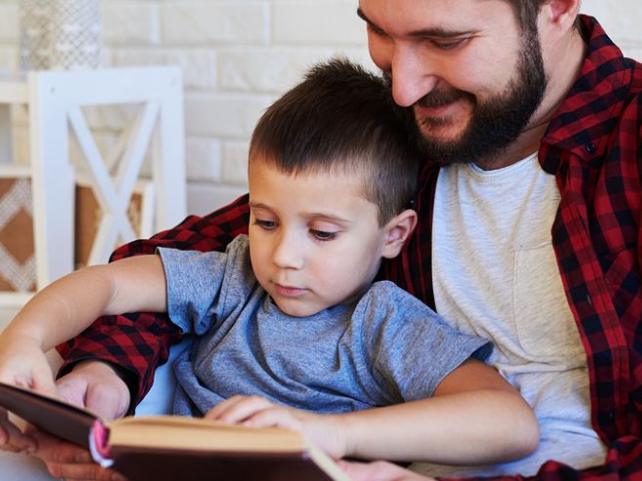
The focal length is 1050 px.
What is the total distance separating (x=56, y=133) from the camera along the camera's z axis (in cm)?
202

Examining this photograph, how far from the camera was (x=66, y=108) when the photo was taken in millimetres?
2052

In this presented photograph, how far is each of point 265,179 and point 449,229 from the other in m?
0.25

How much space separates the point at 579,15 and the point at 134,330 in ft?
2.36

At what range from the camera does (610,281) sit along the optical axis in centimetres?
116

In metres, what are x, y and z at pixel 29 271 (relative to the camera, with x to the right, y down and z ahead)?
(-0.67, 0.07, 2.42)

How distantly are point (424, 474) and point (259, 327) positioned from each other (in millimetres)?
282

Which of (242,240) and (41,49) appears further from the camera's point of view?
(41,49)

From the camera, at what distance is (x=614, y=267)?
116 centimetres

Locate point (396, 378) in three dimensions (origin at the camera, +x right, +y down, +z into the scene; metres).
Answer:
(0.09, 0.16, 1.20)

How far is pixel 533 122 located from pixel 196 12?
1.16 metres

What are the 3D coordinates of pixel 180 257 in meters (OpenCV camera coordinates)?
(-0.19, 0.02, 1.39)

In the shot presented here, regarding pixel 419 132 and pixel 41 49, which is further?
pixel 41 49

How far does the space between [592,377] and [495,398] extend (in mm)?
130

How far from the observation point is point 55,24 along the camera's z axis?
2.10m

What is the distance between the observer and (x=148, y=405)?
136 centimetres

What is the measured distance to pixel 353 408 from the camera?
126cm

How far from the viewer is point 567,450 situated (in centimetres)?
115

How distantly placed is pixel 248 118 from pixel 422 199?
0.96 metres

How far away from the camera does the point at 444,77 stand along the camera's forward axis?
1.28 m

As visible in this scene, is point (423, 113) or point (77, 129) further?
point (77, 129)
